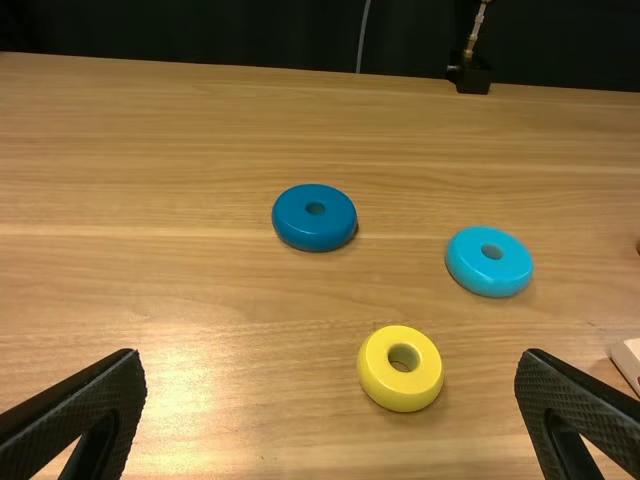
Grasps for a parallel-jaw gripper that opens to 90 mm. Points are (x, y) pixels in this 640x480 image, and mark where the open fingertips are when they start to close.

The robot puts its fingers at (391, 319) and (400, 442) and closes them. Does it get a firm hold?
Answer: Yes

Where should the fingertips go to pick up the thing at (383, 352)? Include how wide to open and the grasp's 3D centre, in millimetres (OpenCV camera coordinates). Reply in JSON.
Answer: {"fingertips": [[342, 346], [455, 404]], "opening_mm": 69, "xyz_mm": [42, 78, 224]}

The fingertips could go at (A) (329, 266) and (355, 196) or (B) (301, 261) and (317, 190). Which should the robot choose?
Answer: B

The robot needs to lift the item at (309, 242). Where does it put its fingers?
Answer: [[258, 217], [368, 227]]

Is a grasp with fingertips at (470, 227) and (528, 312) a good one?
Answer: Yes

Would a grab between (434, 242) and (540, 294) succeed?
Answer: Yes

